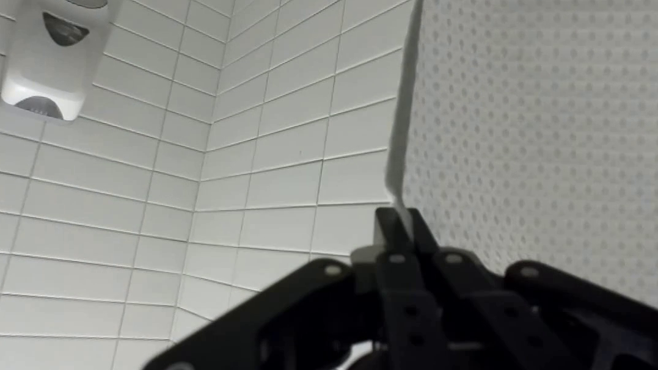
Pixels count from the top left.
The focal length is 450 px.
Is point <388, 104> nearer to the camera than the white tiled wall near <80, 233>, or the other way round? point <388, 104>
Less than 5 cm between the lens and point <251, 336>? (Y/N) N
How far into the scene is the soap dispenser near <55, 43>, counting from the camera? approximately 79.3 cm
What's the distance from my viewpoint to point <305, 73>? approximately 82.0 cm
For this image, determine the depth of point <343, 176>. approximately 67.1 cm
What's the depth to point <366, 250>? approximately 14.7 cm
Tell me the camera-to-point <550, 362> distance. approximately 8.1 cm
